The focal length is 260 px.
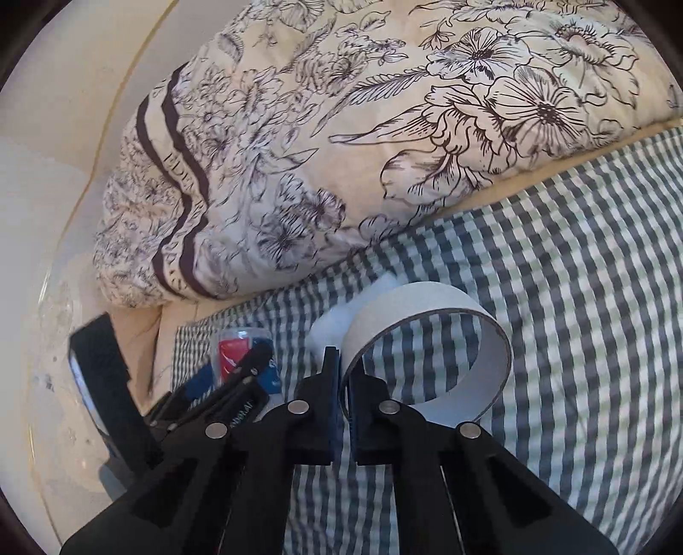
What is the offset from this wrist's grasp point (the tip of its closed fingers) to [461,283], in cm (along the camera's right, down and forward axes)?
(9.4, -3.9, 6.4)

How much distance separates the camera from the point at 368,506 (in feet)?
0.577

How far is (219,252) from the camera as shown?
0.321 m

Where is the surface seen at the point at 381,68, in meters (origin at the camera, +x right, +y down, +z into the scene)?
(0.039, -0.214, 0.191)

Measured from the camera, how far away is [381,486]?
179 millimetres

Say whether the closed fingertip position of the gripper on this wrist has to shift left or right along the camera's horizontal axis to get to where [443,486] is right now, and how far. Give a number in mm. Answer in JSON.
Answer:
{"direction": "right", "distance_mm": 22}

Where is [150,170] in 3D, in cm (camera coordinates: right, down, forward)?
(-46.6, -28.2, 46.8)

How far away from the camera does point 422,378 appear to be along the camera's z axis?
0.196 m

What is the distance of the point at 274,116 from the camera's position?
1.057ft

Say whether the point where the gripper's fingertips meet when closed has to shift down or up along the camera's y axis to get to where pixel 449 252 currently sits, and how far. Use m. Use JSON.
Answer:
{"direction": "up", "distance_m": 0.064}

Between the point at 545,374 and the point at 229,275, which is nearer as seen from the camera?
the point at 545,374

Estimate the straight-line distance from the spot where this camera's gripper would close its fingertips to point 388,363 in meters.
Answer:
0.103

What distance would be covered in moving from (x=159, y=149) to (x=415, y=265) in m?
0.591

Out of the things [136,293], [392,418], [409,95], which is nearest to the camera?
[392,418]

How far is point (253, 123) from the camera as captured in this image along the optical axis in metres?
0.351

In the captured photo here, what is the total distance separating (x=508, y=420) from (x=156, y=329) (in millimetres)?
909

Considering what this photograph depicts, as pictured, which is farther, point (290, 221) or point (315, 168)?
point (290, 221)

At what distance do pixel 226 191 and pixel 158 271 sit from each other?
0.192 metres

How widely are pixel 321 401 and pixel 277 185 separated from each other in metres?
0.250

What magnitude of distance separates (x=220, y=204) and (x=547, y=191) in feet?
1.375

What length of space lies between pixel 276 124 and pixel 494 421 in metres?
0.410

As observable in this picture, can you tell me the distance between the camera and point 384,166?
193 mm

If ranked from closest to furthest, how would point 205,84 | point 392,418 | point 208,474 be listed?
point 208,474, point 392,418, point 205,84

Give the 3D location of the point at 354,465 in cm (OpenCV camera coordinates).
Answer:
(1.2, 16.4, 20.1)

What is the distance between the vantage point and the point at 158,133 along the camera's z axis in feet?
1.328

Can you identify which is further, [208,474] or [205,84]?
[205,84]

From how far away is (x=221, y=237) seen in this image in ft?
1.067
